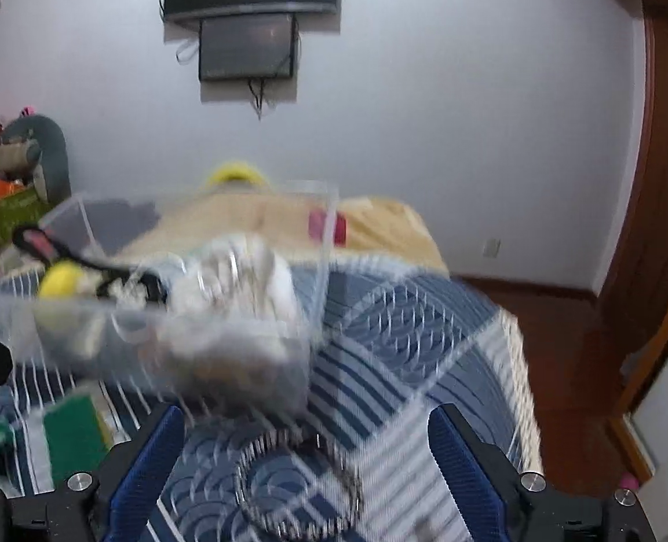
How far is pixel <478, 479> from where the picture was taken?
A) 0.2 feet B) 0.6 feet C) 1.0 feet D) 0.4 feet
A)

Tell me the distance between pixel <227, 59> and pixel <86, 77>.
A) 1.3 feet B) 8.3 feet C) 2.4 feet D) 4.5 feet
C)

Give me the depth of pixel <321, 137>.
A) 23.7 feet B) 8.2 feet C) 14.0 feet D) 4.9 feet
D)

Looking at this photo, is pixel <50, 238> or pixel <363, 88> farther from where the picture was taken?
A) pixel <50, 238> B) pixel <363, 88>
B)

